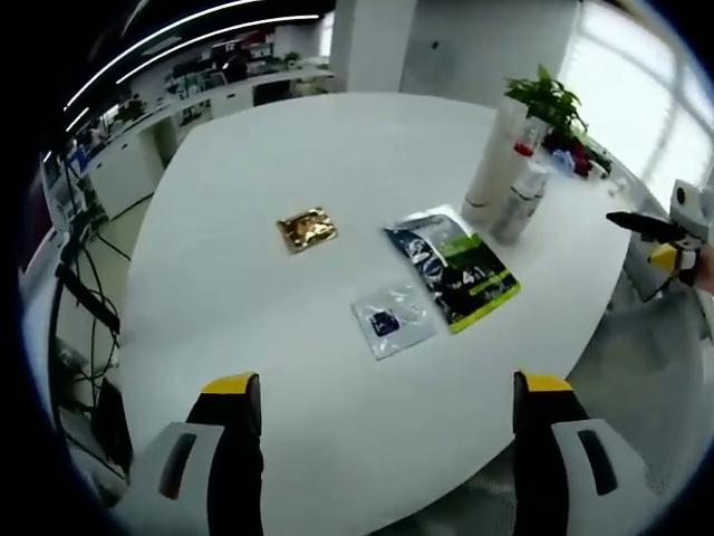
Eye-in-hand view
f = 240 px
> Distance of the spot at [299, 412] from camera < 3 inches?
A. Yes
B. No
B. No
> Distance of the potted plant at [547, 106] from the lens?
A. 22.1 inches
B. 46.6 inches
A. 22.1 inches
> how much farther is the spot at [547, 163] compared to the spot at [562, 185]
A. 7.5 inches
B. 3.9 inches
B. 3.9 inches
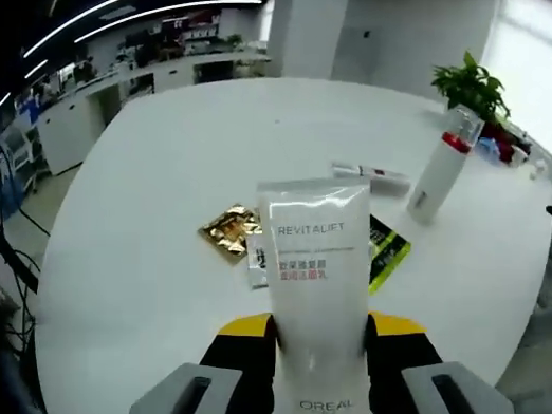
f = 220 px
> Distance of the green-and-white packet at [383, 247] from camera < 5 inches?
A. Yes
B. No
B. No
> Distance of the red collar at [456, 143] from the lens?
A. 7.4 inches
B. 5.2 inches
A. 7.4 inches
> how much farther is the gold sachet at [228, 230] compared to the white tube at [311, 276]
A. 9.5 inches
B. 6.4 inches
B. 6.4 inches
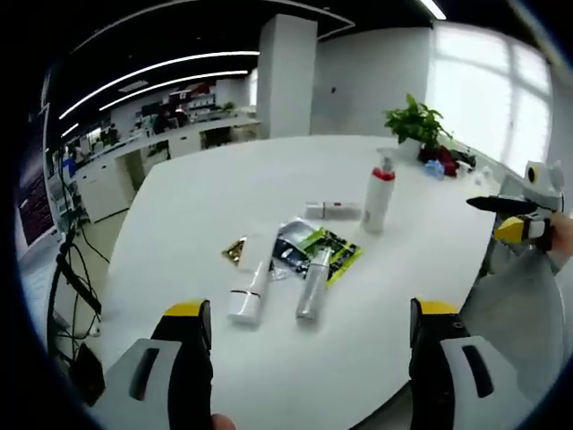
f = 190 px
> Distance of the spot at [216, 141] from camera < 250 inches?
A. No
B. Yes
B. Yes
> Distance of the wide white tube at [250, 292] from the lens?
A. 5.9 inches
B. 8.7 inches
B. 8.7 inches
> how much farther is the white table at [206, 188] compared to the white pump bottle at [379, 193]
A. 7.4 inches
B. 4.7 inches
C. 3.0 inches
A. 7.4 inches
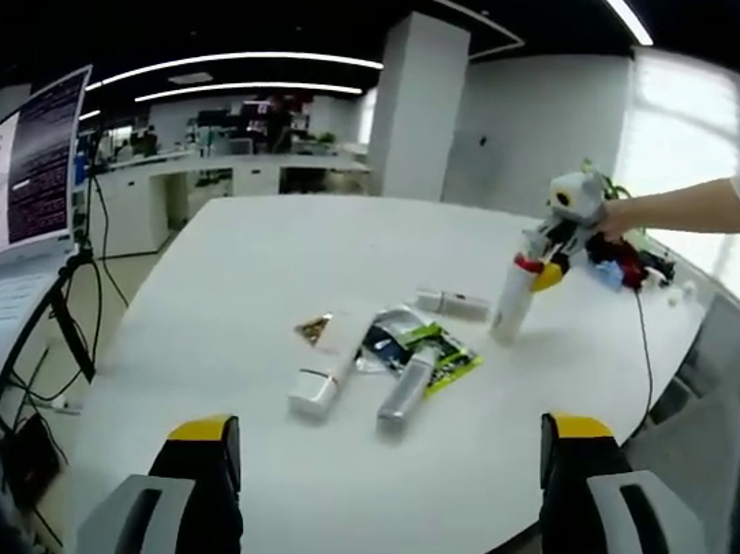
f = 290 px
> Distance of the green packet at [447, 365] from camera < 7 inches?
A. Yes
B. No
B. No
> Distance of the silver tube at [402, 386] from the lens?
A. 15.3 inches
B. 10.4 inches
B. 10.4 inches
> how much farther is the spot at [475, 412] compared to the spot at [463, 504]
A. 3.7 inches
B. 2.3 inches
A. 3.7 inches
